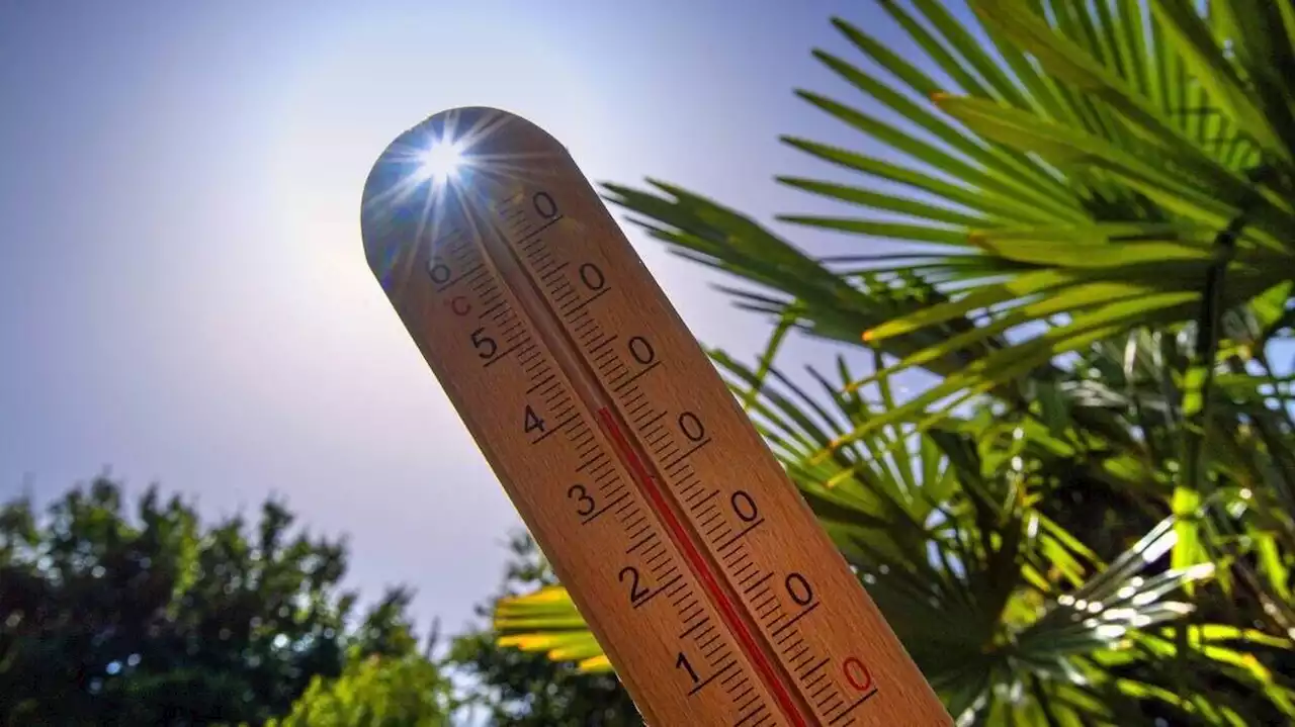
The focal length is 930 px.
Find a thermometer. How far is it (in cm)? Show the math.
Position in the image: (620, 439)
Edge pixels: (403, 133), (828, 723)
Apparent size = sqrt((828 - 403)^2 + (723 - 133)^2) = 727 px
Physical size ≈ 12.5 cm
Depth = focal length * physical size / apparent size = 930 * 12.5 / 727 = 16.0 cm
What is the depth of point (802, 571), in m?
0.149
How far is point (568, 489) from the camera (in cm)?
15.7
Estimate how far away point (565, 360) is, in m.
0.171
